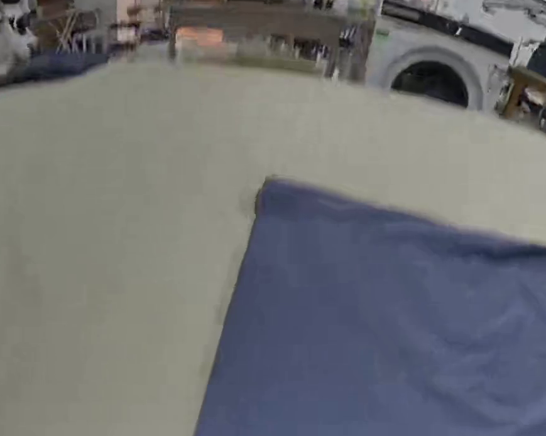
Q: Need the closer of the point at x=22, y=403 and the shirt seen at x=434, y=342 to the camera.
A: Looks like the point at x=22, y=403.
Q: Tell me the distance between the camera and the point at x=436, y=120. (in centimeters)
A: Estimated at 73.8 centimetres.
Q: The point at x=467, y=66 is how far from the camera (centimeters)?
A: The depth is 127.4 centimetres.
